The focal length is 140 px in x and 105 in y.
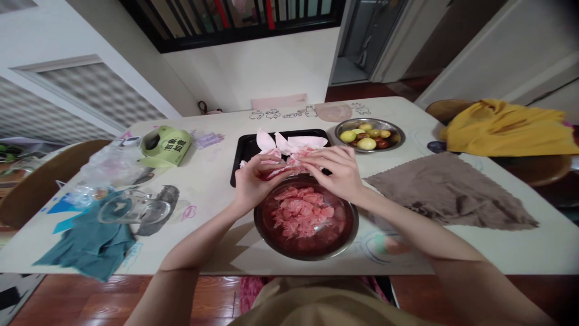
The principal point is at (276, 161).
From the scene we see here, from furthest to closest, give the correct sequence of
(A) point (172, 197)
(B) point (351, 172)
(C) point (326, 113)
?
(C) point (326, 113), (A) point (172, 197), (B) point (351, 172)

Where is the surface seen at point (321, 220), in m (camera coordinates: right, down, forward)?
(0.109, 0.190, 0.346)

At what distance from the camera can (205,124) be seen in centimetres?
71.1

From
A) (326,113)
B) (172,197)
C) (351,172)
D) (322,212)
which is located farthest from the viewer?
(326,113)

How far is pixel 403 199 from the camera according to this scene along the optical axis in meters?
0.36

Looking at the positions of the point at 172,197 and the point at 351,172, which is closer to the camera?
the point at 351,172

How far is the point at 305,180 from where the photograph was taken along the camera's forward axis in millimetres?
388

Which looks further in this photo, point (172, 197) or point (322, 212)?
point (172, 197)

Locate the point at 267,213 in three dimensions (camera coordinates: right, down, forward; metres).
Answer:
(-0.022, 0.167, 0.348)

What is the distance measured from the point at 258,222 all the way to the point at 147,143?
0.58 meters

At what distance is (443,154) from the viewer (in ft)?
1.44

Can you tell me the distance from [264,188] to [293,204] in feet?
0.45

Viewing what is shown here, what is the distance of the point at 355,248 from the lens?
31.3cm

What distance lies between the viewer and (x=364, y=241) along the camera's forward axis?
31.9 centimetres

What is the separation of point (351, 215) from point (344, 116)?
0.53 m

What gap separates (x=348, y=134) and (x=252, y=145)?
1.134 feet

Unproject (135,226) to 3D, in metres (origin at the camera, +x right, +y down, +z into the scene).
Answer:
(-0.409, 0.246, 0.411)

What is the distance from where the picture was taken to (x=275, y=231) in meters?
0.33

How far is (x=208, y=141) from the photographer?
0.58 m

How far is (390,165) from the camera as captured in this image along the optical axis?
1.448 feet

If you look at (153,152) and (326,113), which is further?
(326,113)

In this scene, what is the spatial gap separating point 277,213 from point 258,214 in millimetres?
59

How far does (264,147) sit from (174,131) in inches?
14.71
